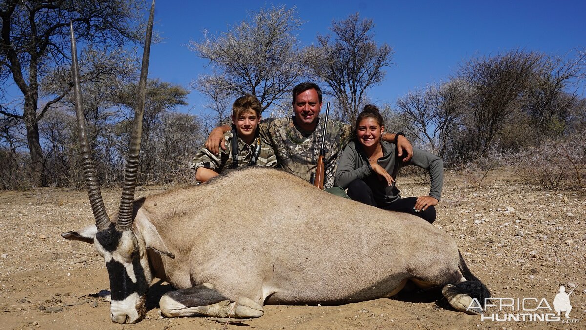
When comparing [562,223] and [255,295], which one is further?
[562,223]

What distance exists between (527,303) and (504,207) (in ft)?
14.4

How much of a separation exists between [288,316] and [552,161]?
30.5 feet

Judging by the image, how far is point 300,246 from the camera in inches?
146

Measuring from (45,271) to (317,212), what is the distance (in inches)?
154

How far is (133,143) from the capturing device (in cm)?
344

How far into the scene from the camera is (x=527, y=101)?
26.9m

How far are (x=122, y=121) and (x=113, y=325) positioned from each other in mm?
18686

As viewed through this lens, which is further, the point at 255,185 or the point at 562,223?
the point at 562,223

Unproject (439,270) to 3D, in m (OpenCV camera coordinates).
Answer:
(1.44, 1.04, 3.84)

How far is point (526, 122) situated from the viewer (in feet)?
80.6

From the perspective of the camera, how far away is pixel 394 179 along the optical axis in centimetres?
512

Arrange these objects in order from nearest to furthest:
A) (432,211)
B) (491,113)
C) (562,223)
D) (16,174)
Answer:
(432,211) → (562,223) → (16,174) → (491,113)

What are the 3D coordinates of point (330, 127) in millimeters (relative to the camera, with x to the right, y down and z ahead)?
(570, -570, 5934)

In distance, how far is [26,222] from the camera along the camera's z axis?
8.08 metres

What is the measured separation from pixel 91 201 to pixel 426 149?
1855cm

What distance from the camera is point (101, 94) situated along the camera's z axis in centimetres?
1742

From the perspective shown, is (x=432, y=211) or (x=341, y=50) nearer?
(x=432, y=211)

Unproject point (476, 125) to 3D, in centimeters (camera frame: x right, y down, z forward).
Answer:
(999, -217, 2117)

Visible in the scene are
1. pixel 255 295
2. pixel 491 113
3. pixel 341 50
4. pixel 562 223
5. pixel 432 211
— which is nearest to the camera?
pixel 255 295

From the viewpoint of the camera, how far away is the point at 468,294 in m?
3.66

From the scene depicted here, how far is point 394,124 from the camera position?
1053 inches

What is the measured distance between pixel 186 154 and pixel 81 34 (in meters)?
7.59
